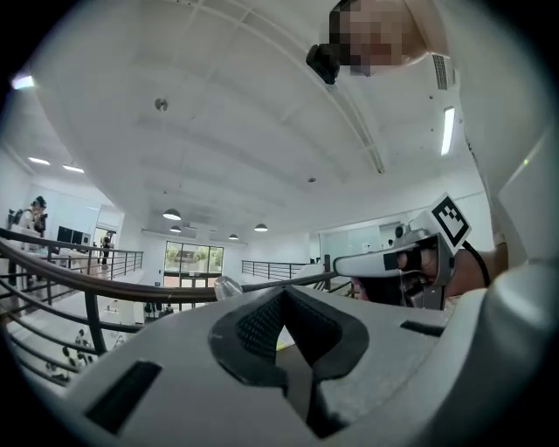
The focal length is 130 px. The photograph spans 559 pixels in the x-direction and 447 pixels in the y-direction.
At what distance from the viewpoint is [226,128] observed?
2368 millimetres

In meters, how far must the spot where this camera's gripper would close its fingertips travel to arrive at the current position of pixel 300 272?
3.680

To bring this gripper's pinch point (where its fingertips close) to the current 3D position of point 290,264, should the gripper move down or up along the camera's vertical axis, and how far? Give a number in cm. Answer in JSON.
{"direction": "down", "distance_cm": 168.7}

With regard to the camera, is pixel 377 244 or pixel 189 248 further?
pixel 189 248

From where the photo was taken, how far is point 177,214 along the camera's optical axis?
3166mm

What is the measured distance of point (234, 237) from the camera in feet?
22.298

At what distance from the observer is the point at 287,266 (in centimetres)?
538.9

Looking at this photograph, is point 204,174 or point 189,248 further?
point 189,248

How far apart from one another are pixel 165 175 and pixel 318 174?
4948mm

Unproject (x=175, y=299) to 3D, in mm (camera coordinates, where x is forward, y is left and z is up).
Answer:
(498, 520, -385)

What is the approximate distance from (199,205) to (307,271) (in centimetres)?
510.2

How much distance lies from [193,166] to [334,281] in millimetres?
6410

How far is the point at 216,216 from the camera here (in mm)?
6298

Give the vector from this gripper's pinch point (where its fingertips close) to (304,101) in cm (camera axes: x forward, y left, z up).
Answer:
(169.6, -40.8, 217.7)

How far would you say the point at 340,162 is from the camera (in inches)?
131.40

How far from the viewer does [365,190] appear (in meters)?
3.620

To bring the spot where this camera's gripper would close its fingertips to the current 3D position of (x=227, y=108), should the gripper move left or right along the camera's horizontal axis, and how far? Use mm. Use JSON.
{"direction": "left", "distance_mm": 1004}

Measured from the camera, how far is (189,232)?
6175 mm

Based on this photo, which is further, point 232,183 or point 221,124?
point 232,183

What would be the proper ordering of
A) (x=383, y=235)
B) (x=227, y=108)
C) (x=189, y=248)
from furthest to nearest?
1. (x=189, y=248)
2. (x=383, y=235)
3. (x=227, y=108)

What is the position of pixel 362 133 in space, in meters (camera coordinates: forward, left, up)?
(2.132, -1.662, 1.834)

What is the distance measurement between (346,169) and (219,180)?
13.387 ft

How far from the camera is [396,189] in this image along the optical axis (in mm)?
2978

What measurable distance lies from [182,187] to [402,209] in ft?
22.914

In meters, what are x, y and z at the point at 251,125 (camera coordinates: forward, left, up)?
(2.340, 0.593, 2.028)

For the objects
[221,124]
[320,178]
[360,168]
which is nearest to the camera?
[221,124]

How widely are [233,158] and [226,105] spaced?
58.63 inches
